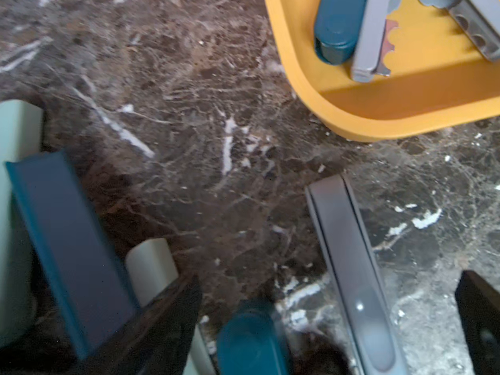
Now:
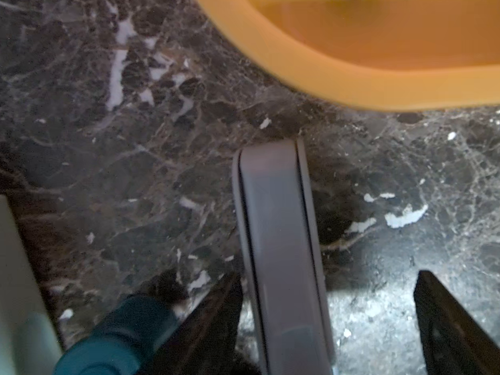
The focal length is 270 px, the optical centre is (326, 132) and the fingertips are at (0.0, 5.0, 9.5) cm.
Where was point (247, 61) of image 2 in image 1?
[305, 131]
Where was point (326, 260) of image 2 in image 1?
[376, 257]
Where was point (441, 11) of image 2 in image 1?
[423, 80]
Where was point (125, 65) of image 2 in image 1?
[231, 146]
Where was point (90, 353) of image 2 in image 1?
[238, 327]
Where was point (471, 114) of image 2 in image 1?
[458, 142]
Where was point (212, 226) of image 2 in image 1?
[295, 243]
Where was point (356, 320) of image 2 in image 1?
[406, 302]
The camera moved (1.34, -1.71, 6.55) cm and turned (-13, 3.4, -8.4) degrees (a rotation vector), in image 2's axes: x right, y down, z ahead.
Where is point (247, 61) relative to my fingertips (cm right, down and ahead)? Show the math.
In image 1: (305, 131)
Lens distortion: small
Without the rotation = (305, 131) rotated by (13, -3.4, 8.4) degrees = (293, 64)
Disparity in x = 293 - 247 = 46 px
Pixels from centre = 293 - 326 = -33 px
Depth = (focal length × move right - pixels from centre × move ahead) / disparity = (270 × 1.34 - (-33) × 6.55) / 46 = (361.8 - (-216.15)) / 46 = 577.95 / 46 = 12.6 cm
Right of the camera ≈ -3.7 cm
Down from the camera ≈ -3.1 cm
Offset = (right, down, depth) - fingertips = (-3.7, -3.1, 12.6) - (0.0, 5.0, 9.5) = (-3.7, -8.1, 3.1) cm
If I closed now, would that point be between the fingertips? no
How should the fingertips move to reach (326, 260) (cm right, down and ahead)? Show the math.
In image 1: (376, 257)
Lens distortion: small
Without the rotation = (376, 257) rotated by (13, -3.4, 8.4) degrees = (344, 192)
Disparity in y = 192 - 260 = -68 px
Pixels from centre = 192 - 132 = 60 px
Depth = (focal length × move down - pixels from centre × move ahead) / disparity = (270 × (-1.71) - 60 × 6.55) / (-68) = (-461.7 - 393) / (-68) = -854.7 / (-68) = 12.6 cm
Right of the camera ≈ 0.0 cm
Down from the camera ≈ 5.6 cm
Offset = (right, down, depth) - fingertips = (0.0, 5.6, 12.6) - (0.0, 5.0, 9.5) = (0.0, 0.6, 3.1) cm
If I closed now, would that point be between the fingertips? no
